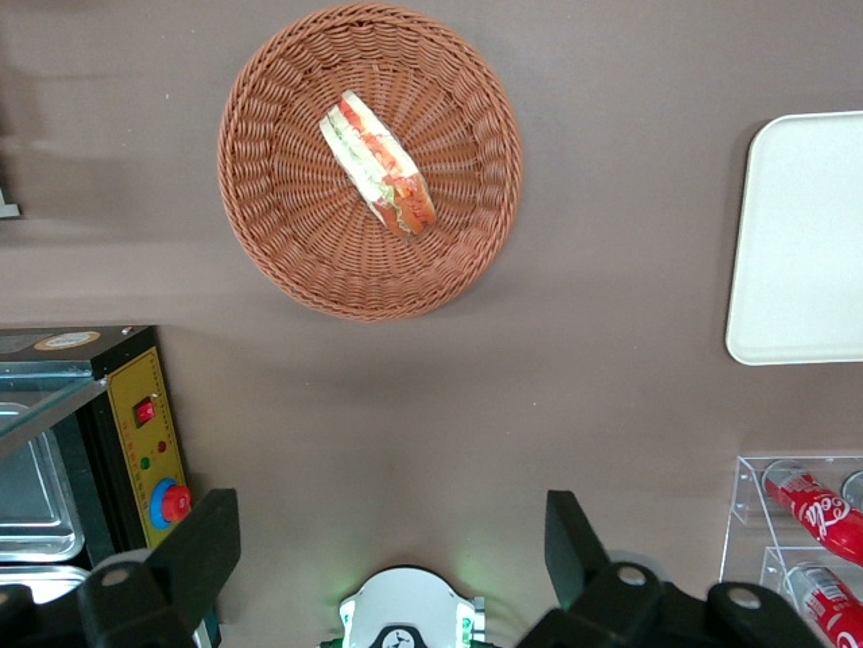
In a list sorted by increasing x-coordinate, would an object exactly at the image centre come before or after the basket @ (275, 231)? After
Is a small leftward camera yaw a good way to centre the basket @ (275, 231)? Yes
